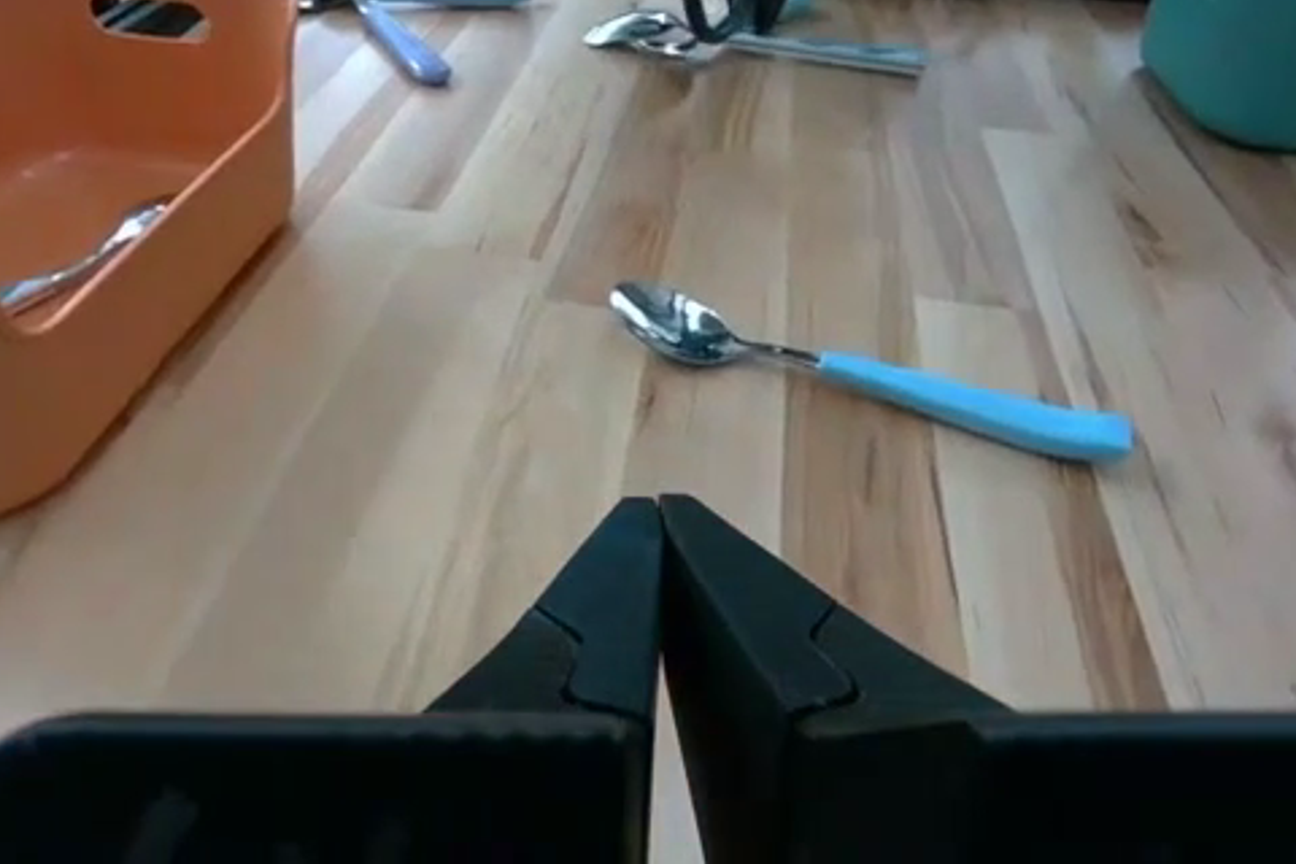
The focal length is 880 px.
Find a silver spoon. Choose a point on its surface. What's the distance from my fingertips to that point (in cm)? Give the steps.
Where the fingertips would meet: at (664, 538), depth ≈ 11.0 cm
Silver spoon: at (676, 325), depth ≈ 27.8 cm
Ahead = object depth − fingertip depth = 27.8 − 11.0 = 16.8 cm
Right of the fingertips ≈ 1.9 cm
Down from the fingertips ≈ -3.8 cm
Distance = √(ahead² + right² + down²) = √(16.8² + 1.9² + (-3.8)²) = 17.3 cm
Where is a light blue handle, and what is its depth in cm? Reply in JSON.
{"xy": [1067, 433], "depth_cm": 24.4}
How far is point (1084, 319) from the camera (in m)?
0.300
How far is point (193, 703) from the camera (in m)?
0.189
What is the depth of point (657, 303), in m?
0.282
